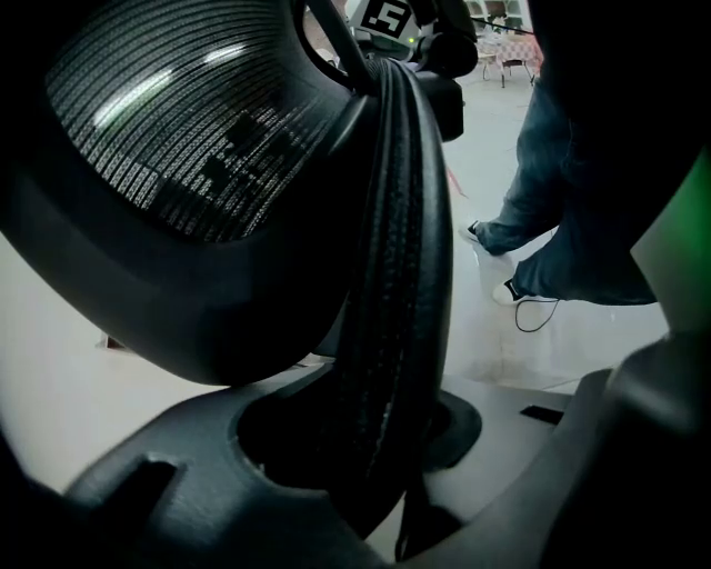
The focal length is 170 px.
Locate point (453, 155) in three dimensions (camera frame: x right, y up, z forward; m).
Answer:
(0.837, 1.084, 1.105)

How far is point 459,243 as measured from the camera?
3.114 feet

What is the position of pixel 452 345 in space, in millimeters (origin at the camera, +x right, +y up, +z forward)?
(534, -346, 816)

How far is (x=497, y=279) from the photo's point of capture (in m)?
0.804

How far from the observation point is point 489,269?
83.6 cm

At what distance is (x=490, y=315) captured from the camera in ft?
2.531

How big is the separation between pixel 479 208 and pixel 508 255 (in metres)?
0.368

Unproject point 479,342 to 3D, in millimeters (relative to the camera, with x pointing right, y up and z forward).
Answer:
(668, -328, 757)

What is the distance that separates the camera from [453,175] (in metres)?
1.060

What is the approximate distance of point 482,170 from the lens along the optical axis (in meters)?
0.963

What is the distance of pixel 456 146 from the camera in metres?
1.116

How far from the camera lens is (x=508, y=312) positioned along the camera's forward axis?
72.7 centimetres

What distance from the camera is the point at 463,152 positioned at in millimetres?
1068
